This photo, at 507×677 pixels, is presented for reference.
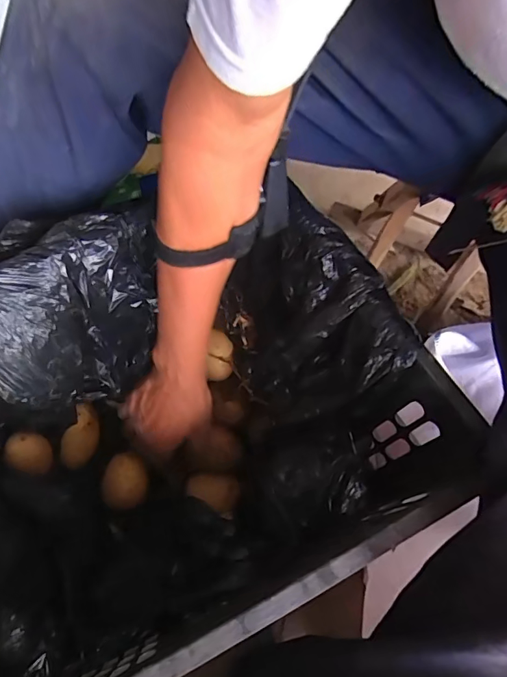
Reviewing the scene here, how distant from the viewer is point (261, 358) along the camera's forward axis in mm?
517

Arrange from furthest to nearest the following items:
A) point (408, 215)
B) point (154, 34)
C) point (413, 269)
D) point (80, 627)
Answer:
point (413, 269), point (408, 215), point (154, 34), point (80, 627)

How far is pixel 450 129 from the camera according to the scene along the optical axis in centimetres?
44.6

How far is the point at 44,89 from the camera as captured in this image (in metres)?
0.412

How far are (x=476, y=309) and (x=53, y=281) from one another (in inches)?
27.26

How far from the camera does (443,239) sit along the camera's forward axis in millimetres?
466

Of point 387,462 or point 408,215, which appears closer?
point 387,462

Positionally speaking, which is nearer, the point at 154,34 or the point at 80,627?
the point at 80,627

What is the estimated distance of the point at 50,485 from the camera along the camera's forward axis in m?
0.450

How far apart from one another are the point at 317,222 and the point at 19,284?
0.286 metres

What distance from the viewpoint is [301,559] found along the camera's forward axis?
38.8 cm

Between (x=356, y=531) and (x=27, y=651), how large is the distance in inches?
12.49

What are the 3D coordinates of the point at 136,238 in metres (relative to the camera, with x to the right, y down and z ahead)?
(-0.117, -0.092, 0.423)

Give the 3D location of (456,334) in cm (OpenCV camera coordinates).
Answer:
(24.6, 0.6, 59.7)

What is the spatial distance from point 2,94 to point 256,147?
270 mm

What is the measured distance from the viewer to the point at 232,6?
24.1 cm

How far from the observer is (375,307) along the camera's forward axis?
16.28 inches

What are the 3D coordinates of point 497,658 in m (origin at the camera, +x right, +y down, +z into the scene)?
(0.134, 0.181, 0.242)

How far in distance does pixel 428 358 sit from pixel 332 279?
0.115 m

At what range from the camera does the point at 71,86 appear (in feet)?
1.254

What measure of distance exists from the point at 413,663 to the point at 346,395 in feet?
0.701

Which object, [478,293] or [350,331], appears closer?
[350,331]

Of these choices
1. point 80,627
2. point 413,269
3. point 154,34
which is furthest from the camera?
point 413,269
